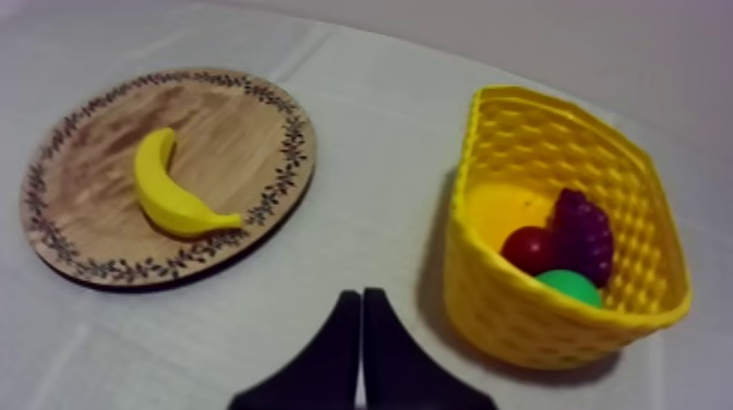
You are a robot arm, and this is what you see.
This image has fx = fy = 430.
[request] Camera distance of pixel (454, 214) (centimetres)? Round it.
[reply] About 23 centimetres
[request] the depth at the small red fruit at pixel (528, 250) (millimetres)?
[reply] About 306 millimetres
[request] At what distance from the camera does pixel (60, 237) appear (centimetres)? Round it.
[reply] About 28 centimetres
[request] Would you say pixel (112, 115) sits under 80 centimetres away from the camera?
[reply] Yes
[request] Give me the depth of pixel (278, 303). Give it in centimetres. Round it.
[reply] About 29 centimetres
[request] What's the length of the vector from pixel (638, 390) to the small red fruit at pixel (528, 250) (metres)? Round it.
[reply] About 0.15 metres
